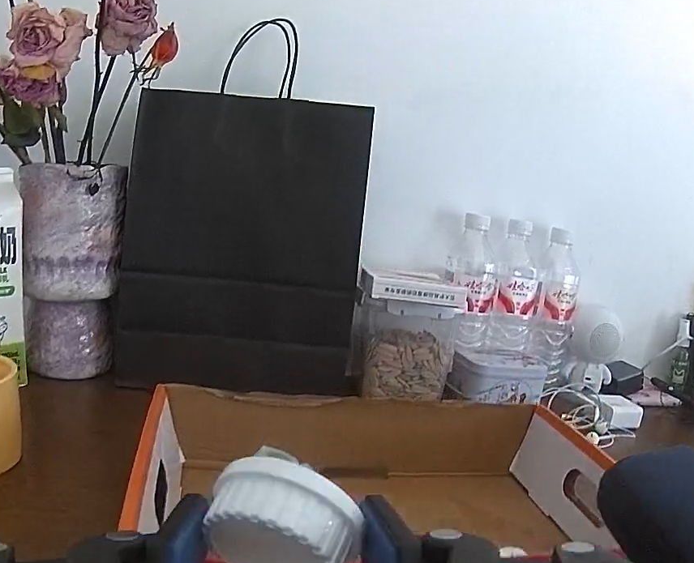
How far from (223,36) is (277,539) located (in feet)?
2.294

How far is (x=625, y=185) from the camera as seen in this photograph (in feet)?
2.679

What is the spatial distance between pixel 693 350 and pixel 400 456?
59.7 centimetres

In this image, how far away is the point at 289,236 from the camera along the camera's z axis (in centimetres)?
63.9

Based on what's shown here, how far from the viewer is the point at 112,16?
50.1 cm

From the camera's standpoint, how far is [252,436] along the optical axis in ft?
1.535

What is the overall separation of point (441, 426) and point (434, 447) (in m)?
0.020

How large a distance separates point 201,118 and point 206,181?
68 millimetres

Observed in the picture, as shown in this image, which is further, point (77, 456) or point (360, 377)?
point (360, 377)

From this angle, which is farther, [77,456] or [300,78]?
[300,78]

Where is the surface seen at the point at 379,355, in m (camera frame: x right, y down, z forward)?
(0.037, 0.081, 0.667)

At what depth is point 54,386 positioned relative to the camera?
596 millimetres

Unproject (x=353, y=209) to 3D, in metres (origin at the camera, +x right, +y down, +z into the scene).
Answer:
(0.008, -0.077, 0.640)

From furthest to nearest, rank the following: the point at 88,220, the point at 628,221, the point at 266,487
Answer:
the point at 628,221
the point at 88,220
the point at 266,487

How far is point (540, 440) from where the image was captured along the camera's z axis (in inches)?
19.46

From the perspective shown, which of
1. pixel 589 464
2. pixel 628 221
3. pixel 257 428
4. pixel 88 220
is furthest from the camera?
pixel 628 221

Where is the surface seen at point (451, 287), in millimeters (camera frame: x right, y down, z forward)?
(109, 5, 624)

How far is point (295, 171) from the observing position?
2.077ft

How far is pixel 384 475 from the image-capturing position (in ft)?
1.611

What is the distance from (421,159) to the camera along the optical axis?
30.03 inches

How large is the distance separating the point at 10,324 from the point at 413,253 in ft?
1.618

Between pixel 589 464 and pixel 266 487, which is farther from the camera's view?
pixel 589 464

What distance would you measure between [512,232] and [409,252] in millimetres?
141
